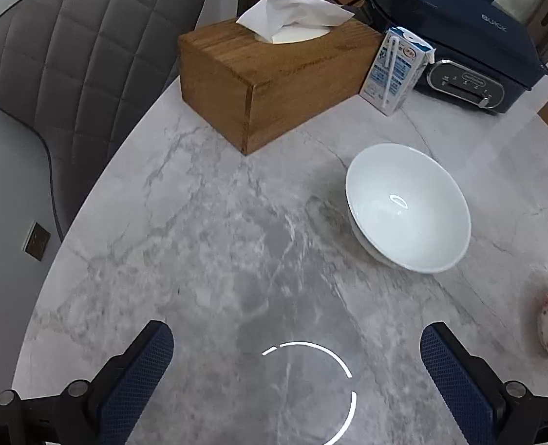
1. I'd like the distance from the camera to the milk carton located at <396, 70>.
approx. 10.7 inches
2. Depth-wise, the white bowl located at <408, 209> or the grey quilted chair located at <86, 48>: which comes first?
the white bowl
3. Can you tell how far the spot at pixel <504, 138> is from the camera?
approx. 13.6 inches
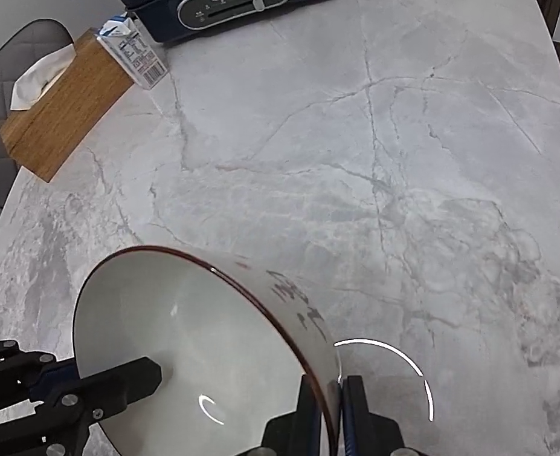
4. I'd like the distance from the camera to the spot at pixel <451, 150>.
approx. 12.1 inches
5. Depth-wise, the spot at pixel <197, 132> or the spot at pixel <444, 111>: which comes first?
the spot at pixel <444, 111>
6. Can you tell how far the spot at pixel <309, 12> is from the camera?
approx. 18.1 inches
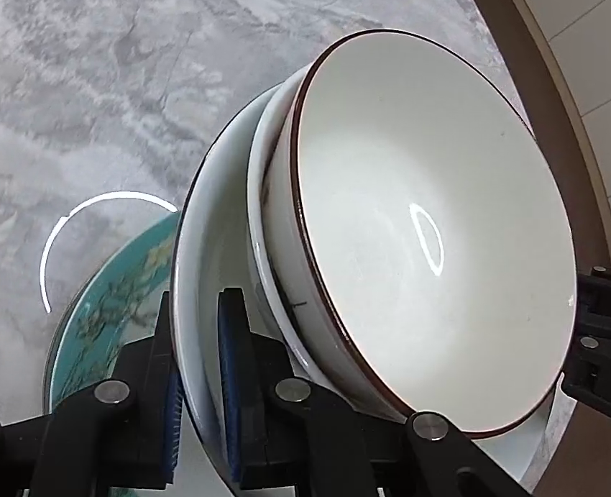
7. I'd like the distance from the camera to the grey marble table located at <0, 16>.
approx. 7.8 inches
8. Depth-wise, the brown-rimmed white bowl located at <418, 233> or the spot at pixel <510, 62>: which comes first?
the brown-rimmed white bowl located at <418, 233>
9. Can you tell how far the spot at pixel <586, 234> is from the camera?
approx. 78.2 inches
